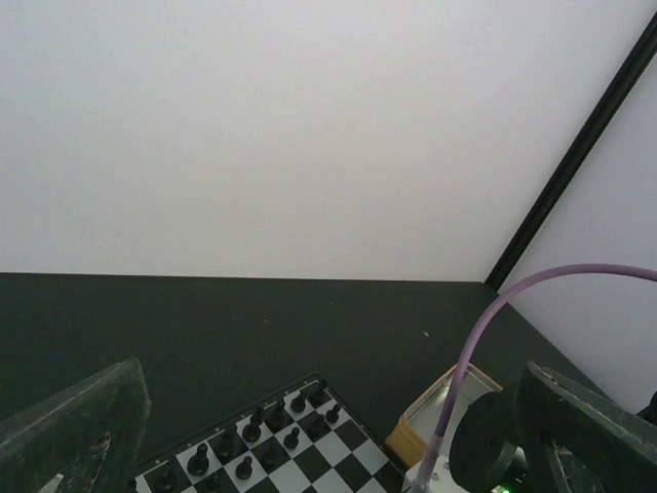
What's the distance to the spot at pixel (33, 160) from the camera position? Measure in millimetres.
Approximately 464 millimetres
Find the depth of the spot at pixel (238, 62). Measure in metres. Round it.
Approximately 0.49 metres
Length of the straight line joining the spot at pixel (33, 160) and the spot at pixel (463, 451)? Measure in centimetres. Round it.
Approximately 53 centimetres
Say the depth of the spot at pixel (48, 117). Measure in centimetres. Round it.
Approximately 45 centimetres
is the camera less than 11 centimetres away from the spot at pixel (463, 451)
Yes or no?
No
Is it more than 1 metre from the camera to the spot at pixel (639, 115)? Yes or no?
No
